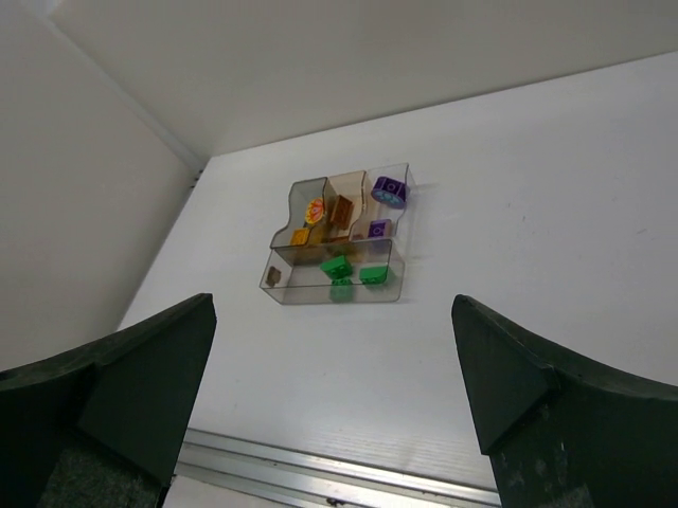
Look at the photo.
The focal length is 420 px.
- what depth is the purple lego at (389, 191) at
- ~72.1 cm.
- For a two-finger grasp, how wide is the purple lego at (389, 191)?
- ~6.1 cm.
